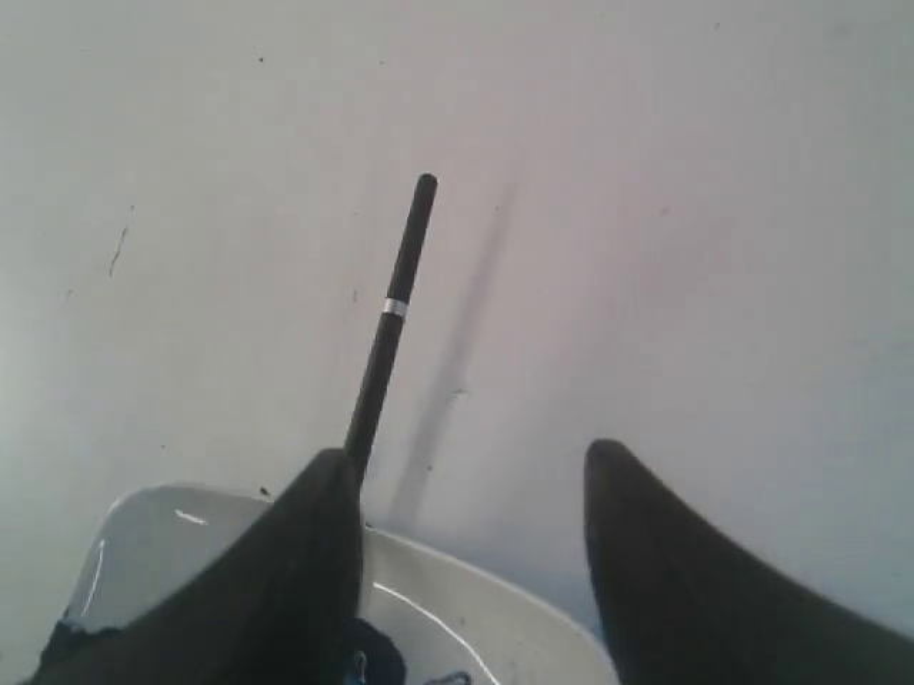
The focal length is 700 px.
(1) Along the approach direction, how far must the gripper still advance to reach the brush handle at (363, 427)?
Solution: Estimated 0.161 m.
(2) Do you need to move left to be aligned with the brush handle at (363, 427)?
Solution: yes
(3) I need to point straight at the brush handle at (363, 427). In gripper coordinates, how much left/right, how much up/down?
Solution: The gripper should go 0.039 m to the left and 0.076 m down.
